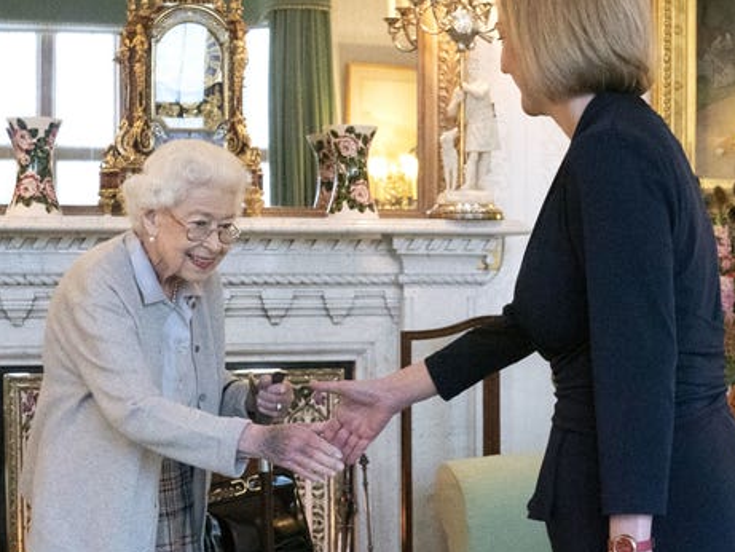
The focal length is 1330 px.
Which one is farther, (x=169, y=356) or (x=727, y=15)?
(x=727, y=15)

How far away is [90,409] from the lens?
2435mm

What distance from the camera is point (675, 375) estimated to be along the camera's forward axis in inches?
61.1

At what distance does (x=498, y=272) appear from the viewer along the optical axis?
4.65 metres

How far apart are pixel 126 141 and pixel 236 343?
2.47 feet

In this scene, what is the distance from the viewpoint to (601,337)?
1.53 metres

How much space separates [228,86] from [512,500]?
168cm

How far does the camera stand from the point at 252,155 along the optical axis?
442 cm

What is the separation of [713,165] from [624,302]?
3575 millimetres

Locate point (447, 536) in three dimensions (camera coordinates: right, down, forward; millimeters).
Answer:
(248, 810, 4106)

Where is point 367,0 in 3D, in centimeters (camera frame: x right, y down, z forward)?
(0, -94, 457)

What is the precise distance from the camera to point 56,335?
246cm

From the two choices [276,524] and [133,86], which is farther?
[133,86]

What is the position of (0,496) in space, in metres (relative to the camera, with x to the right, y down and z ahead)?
(-1.17, 0.71, 4.26)

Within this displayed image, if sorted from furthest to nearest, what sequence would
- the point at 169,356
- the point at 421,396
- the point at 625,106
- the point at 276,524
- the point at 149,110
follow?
the point at 149,110, the point at 276,524, the point at 169,356, the point at 421,396, the point at 625,106

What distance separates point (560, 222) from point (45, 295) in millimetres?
2915

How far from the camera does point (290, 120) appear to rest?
14.7 ft

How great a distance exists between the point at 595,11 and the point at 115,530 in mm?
1286

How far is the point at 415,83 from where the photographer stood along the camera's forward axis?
15.1 ft

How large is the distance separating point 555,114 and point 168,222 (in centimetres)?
100

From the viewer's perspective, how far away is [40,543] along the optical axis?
95.2 inches

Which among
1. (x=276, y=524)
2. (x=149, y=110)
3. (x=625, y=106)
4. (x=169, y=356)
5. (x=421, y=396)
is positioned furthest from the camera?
(x=149, y=110)

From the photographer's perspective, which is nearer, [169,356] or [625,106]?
[625,106]
